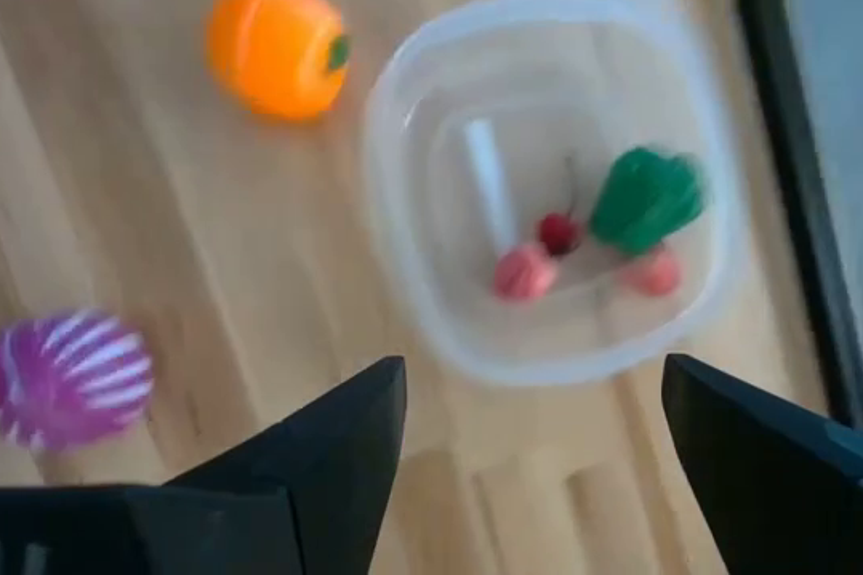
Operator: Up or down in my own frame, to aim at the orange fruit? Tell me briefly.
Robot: Should be up.
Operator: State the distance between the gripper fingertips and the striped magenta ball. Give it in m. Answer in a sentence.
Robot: Distance is 0.186 m.
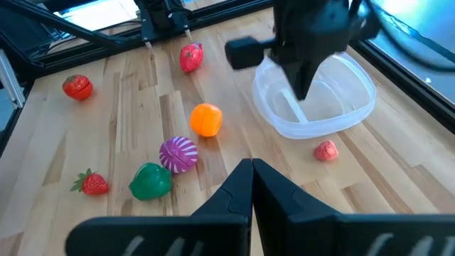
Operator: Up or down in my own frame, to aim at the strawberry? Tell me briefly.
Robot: Should be down.
